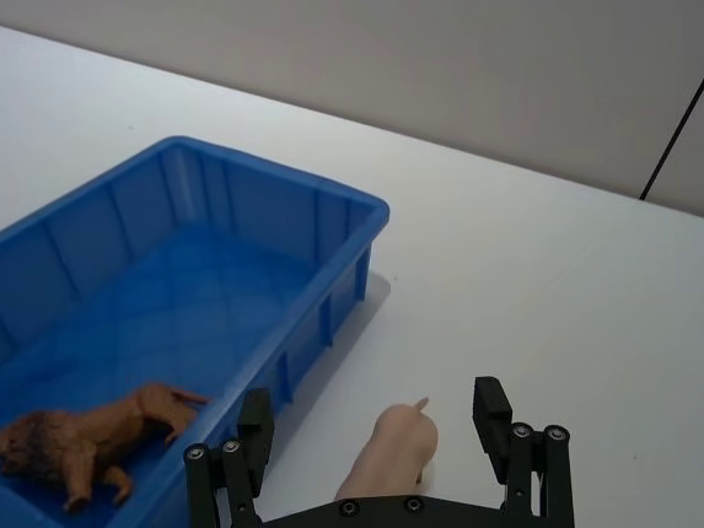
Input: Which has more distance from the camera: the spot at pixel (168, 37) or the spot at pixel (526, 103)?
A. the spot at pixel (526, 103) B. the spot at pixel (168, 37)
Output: B
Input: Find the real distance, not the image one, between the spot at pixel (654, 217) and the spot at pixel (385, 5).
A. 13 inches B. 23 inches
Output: A
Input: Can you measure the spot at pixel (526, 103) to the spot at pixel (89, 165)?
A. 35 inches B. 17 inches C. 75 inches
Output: B
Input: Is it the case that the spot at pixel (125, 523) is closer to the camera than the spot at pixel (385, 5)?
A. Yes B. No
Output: A
